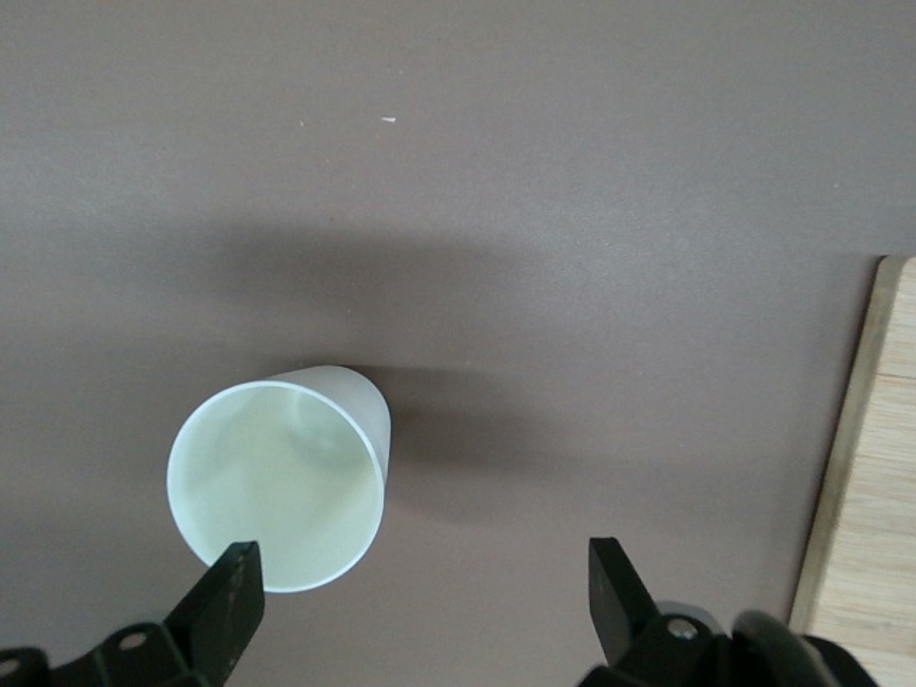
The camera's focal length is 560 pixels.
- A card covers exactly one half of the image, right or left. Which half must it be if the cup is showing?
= right
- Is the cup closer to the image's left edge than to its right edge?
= yes
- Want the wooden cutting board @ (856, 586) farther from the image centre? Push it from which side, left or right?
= left
